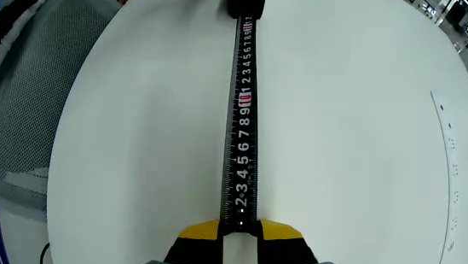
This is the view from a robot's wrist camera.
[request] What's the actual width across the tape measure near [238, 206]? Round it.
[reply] 2 centimetres
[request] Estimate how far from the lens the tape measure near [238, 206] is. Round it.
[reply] 11 centimetres
